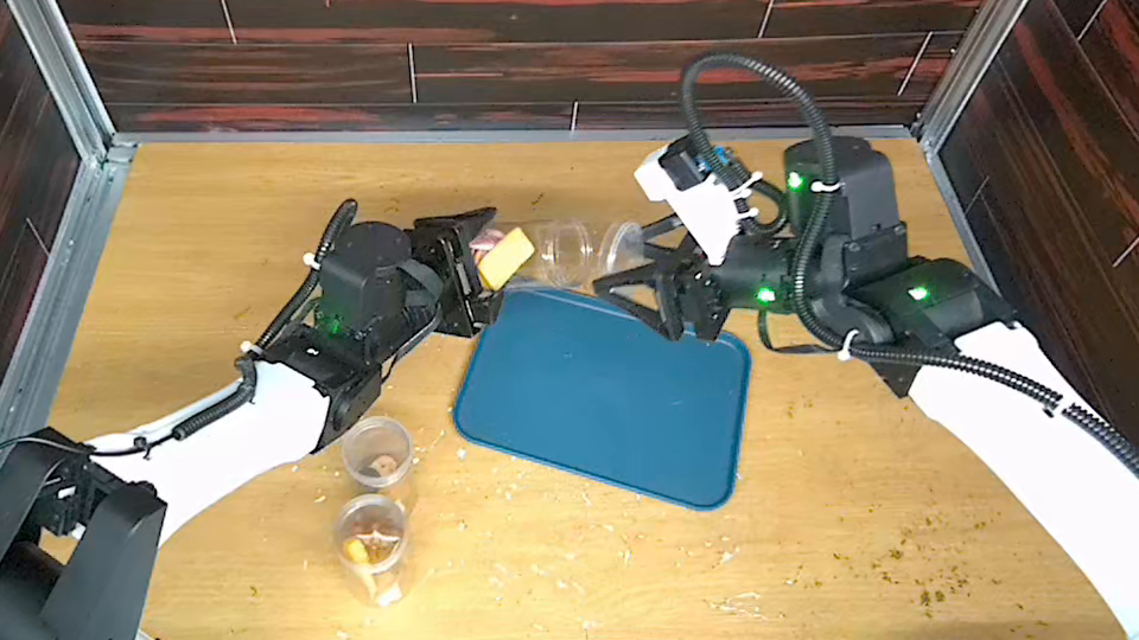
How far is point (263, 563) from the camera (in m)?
0.864
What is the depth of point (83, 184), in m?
1.237
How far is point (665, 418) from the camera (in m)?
0.947
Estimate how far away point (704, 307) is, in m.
0.643
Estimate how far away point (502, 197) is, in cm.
114.9
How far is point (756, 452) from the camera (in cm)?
93.1
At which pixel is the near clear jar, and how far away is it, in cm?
(373, 532), 79.1 cm
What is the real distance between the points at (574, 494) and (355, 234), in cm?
40.8
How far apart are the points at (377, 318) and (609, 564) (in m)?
0.382
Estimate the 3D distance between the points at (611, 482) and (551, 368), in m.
0.147
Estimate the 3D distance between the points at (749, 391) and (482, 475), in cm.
31.0
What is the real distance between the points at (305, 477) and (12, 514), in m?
0.473
